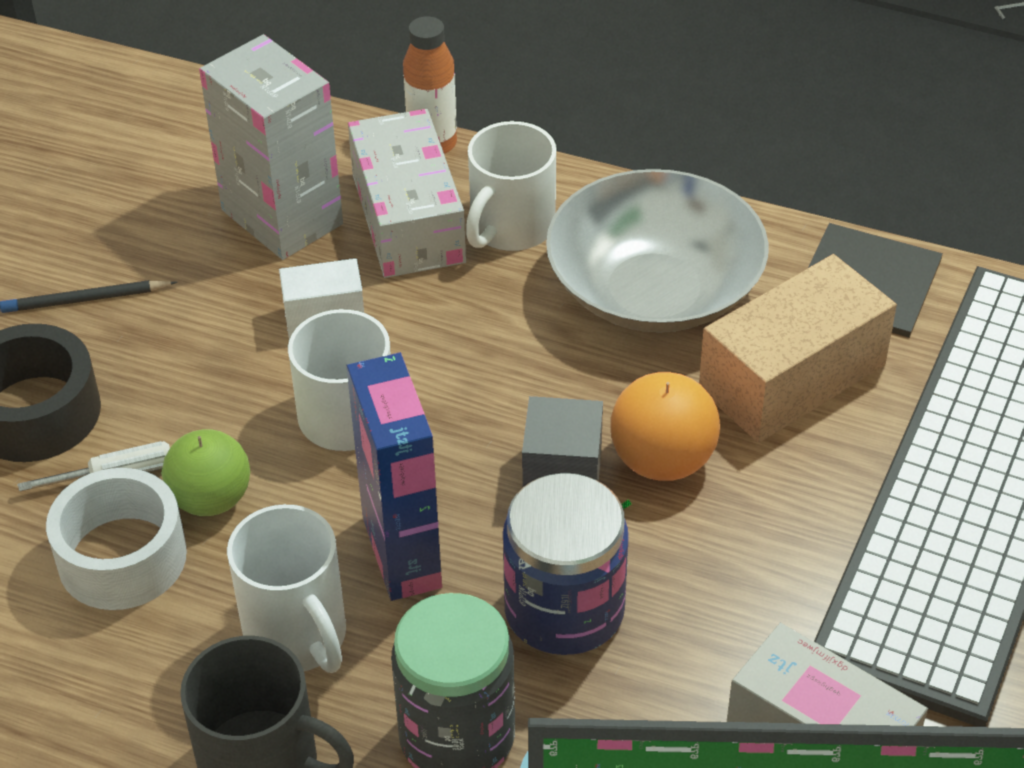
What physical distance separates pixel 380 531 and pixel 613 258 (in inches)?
15.37

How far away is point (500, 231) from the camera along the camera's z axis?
168.1 cm

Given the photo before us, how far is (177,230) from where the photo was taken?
1.717 meters

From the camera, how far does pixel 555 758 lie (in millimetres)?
1140

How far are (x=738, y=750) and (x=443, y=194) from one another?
0.665 m

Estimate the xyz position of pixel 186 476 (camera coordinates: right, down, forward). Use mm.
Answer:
(-240, 68, 1460)

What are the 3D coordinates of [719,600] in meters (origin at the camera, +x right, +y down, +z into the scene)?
(0.151, 0.158, 1.442)

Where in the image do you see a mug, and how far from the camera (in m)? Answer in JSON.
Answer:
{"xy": [511, 200], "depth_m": 1.653}

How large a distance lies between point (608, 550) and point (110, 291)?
1.784 ft

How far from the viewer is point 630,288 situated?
165.7 centimetres

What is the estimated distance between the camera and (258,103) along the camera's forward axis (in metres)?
1.586

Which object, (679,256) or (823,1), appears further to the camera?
(823,1)

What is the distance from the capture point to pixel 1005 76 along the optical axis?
281.0 centimetres

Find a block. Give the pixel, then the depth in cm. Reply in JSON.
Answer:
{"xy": [562, 438], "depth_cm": 147.5}

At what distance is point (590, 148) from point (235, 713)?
1.482 m

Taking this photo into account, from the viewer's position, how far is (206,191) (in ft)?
5.745

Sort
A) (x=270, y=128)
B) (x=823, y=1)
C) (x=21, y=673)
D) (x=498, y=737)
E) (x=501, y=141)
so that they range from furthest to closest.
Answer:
1. (x=823, y=1)
2. (x=501, y=141)
3. (x=270, y=128)
4. (x=21, y=673)
5. (x=498, y=737)

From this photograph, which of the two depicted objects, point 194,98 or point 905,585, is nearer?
point 905,585

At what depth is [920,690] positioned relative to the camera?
53.98 inches
